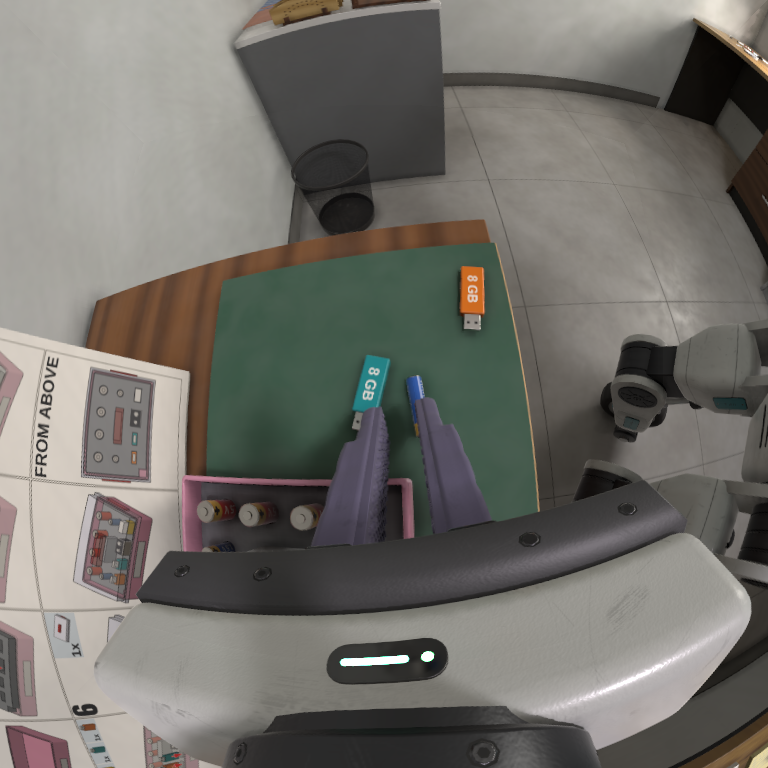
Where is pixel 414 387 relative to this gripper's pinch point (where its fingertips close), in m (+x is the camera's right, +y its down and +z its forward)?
(0.011, -0.020, 0.041)

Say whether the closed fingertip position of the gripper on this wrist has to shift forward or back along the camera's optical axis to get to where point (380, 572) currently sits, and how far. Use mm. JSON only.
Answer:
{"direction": "back", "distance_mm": 142}

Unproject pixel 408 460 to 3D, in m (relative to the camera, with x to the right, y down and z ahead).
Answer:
(0.017, 0.054, 0.245)

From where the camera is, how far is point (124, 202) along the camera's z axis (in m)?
0.405

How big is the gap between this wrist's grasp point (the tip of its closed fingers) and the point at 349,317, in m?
0.112

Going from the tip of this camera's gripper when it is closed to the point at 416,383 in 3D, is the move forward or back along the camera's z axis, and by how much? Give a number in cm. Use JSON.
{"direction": "forward", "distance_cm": 4.2}

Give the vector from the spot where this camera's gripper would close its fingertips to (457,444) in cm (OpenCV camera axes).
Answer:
(1.9, 0.2, -7.0)

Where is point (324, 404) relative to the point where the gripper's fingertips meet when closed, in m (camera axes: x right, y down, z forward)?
(-0.055, -0.007, 0.058)

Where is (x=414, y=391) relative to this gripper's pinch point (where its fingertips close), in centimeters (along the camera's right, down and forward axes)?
(1.1, -1.7, 4.0)

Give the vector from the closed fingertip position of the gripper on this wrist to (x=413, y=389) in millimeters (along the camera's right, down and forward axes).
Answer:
(10, -18, 41)

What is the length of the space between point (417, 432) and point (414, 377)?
3.9cm

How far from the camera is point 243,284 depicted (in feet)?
1.006

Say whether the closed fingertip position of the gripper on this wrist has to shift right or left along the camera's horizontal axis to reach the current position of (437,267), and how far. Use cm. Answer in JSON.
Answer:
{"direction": "right", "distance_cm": 3.4}

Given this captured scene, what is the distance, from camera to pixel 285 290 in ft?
0.975

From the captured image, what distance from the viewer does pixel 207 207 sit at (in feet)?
2.142

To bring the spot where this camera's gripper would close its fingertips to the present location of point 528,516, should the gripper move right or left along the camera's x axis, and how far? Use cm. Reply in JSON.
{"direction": "right", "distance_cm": 2.2}

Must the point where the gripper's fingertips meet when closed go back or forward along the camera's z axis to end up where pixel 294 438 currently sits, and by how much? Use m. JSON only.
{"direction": "forward", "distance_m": 0.054}

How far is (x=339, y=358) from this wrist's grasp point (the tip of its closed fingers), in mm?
90
